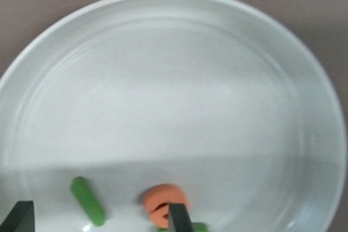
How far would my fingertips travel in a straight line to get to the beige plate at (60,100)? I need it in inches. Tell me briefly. 2.7 in from the fingertips.
